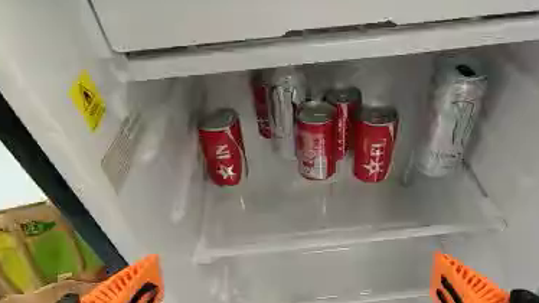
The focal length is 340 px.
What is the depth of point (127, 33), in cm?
23.7
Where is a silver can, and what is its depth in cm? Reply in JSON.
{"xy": [457, 87], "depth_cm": 39.8}
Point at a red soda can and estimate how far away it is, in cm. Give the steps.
Pixel: (316, 116)
Edge pixels: (315, 101), (315, 179)
Size in the image = 179 − 101 = 78 px
Physical size ≈ 11.0 cm
Depth = focal length × physical size ÷ size in the image = 340 × 11.0 ÷ 78 = 47.9 cm
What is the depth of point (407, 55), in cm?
54.5
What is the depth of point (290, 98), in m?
0.463
